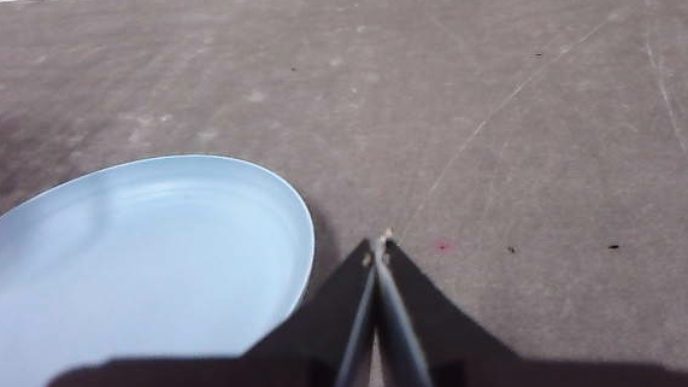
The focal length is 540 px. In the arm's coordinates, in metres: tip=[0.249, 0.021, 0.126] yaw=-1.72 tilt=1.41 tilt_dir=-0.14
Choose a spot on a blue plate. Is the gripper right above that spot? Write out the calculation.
Blue plate: pixel (176, 254)
Where the gripper would land: below the picture
Gap right in the picture: about -0.120 m
Gap up in the picture: about 0.134 m
Picture right, in the arm's axes = (cos(yaw), sin(yaw)) = (cos(-1.72), sin(-1.72)) = (-0.149, -0.989)
Picture up, in the arm's axes = (-sin(yaw), cos(yaw)) = (0.989, -0.149)
Move = gap right * picture right + gap up * picture up = -0.120 * (-0.149, -0.989) + 0.134 * (0.989, -0.149) = (0.150, 0.099) m
Goal = tip + move = (0.249, 0.021) + (0.150, 0.099) = (0.399, 0.120) m
Distance to move = sqrt(0.150^2 + 0.099^2) = 0.180 m
Lined up (within 0.02 m)? 0.180 >= 0.02, so no
